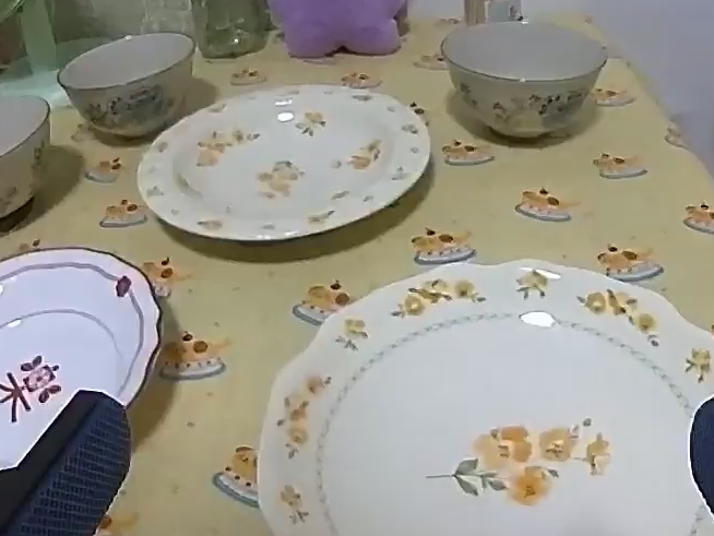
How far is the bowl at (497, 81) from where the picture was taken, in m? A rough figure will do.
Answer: 0.46 m.
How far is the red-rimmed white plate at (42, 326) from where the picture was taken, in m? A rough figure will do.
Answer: 0.35 m.
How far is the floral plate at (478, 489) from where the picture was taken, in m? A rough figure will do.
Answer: 0.27 m.
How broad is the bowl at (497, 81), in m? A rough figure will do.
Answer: 0.10 m.
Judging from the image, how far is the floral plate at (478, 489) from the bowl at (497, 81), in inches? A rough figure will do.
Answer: 11 in.
